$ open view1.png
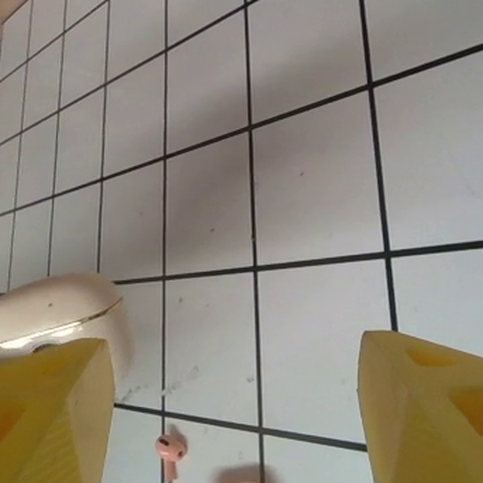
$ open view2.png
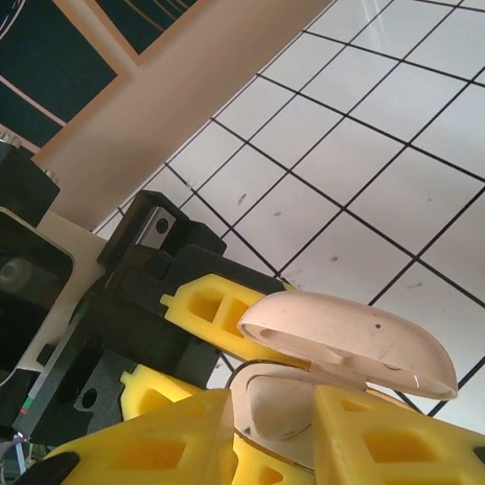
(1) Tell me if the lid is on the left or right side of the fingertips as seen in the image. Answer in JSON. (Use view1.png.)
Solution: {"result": "left"}
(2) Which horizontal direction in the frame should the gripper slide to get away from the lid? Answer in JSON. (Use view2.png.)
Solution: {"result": "left"}
